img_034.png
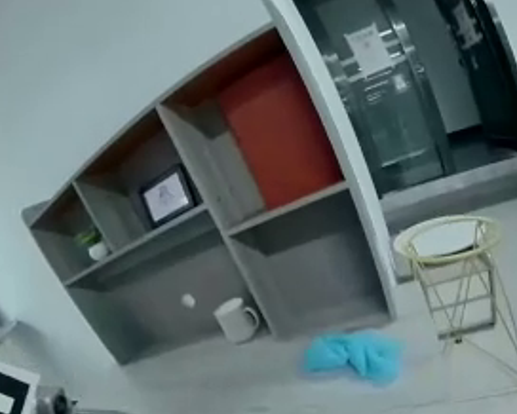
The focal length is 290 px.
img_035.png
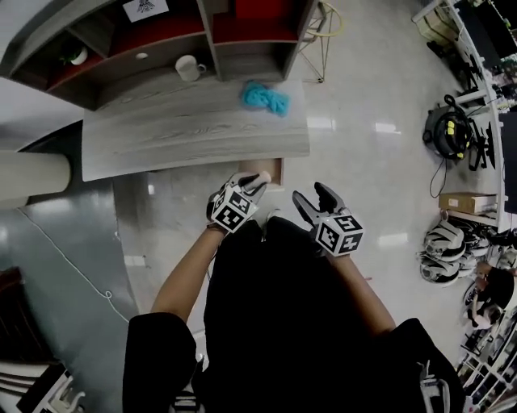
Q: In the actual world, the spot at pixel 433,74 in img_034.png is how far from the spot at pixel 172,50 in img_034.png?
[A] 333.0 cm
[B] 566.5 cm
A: [A] 333.0 cm
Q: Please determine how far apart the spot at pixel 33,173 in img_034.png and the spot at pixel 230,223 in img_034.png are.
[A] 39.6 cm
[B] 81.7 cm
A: [B] 81.7 cm
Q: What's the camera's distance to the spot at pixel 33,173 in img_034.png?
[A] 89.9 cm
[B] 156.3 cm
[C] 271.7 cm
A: [A] 89.9 cm
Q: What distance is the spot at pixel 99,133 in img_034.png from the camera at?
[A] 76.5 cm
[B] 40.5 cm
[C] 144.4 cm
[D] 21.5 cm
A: [A] 76.5 cm
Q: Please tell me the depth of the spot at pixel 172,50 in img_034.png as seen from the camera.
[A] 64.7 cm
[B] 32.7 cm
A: [A] 64.7 cm
